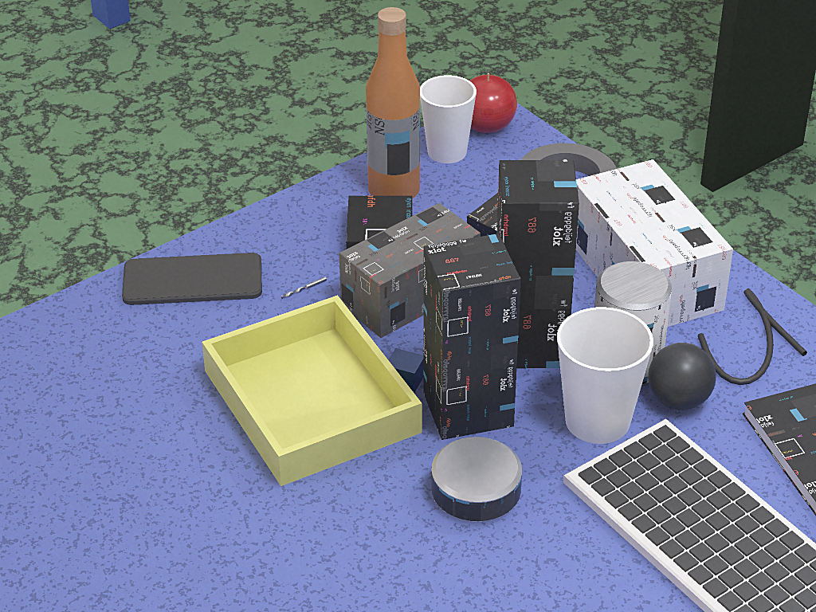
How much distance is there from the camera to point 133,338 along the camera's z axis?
1.862 metres

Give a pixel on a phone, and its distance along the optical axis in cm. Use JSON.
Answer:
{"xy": [192, 278], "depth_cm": 192.3}

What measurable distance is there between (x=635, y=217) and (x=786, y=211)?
5.117 feet

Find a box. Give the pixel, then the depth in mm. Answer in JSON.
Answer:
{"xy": [470, 335], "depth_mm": 1665}

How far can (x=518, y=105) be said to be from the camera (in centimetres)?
218.5

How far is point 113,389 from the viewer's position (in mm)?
1803

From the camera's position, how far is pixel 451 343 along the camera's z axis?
1.665 metres

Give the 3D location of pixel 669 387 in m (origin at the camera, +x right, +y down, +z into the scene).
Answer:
(0.255, 0.080, 1.737)

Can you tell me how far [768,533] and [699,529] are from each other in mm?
63

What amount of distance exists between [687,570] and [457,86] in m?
0.718

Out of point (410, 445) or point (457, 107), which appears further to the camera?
point (457, 107)

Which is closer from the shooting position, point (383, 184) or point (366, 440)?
point (366, 440)

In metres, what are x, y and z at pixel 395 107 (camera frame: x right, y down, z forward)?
(-0.014, -0.218, 1.950)

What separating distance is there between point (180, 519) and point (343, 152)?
191.3 centimetres

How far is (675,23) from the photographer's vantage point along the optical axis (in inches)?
152.32

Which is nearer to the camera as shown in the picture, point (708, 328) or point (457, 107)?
point (708, 328)

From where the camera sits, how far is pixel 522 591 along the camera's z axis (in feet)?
5.248

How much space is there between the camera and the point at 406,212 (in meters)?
1.978

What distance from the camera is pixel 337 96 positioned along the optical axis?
12.016 ft
